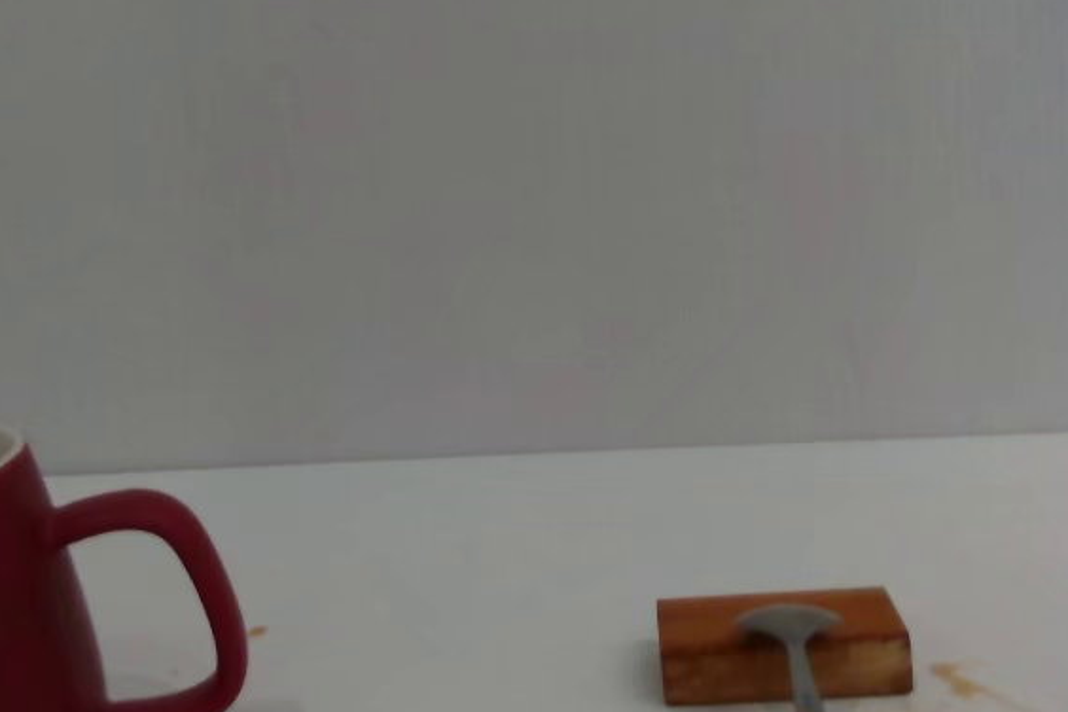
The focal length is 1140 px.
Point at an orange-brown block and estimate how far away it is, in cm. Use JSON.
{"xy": [714, 665], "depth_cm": 28.8}
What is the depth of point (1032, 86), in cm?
43.7
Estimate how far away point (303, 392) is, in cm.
50.4
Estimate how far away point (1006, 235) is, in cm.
45.3
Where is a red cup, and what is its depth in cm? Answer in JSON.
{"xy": [4, 671], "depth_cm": 24.2}
